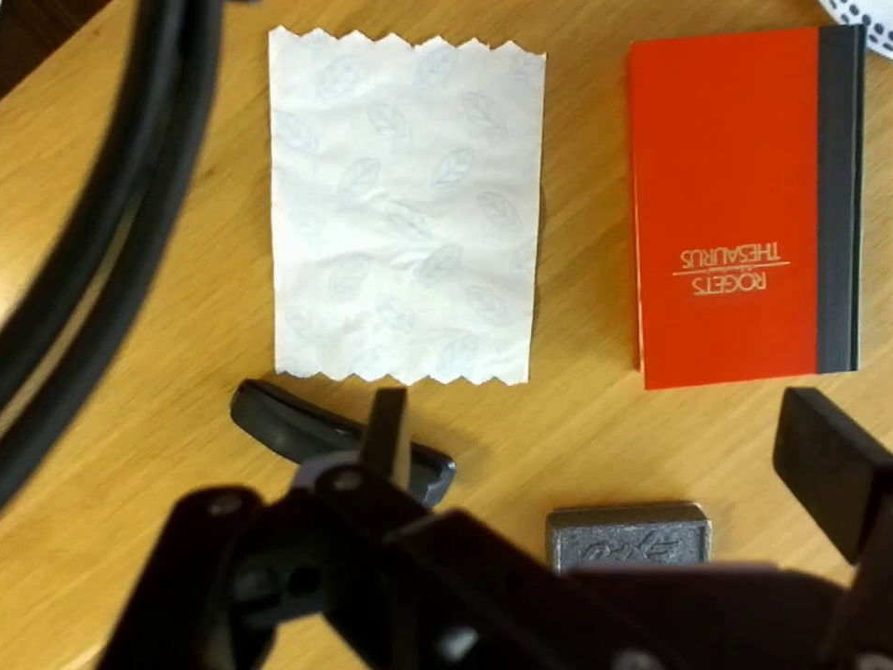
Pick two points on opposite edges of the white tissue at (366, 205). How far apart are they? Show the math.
Physical span ~ 19.5 cm
Endpoints: (271, 202), (540, 213)
Apparent span = sqrt((540 - 271)**2 + (213 - 202)**2) = 269 px
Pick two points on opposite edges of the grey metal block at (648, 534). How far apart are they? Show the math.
Physical span ~ 13.2 cm
Endpoints: (545, 540), (711, 531)
Apparent span = sqrt((711 - 545)**2 + (540 - 531)**2) = 166 px
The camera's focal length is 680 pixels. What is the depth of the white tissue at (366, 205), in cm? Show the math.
Distance from the camera = focal length * physical span / apparent span = 680 * 19.5 / 269 = 49.3 cm
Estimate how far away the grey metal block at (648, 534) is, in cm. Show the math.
Distance from the camera = focal length * physical span / apparent span = 680 * 13.2 / 166 = 54.1 cm
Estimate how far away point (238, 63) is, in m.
0.474
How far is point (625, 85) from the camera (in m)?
0.489
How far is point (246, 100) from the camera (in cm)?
47.8
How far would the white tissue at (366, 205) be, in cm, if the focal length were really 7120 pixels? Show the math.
Distance from the camera = focal length * physical span / apparent span = 7120 * 19.5 / 269 = 516.1 cm
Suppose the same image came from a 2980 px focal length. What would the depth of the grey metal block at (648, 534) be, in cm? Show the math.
Distance from the camera = focal length * physical span / apparent span = 2980 * 13.2 / 166 = 237.0 cm
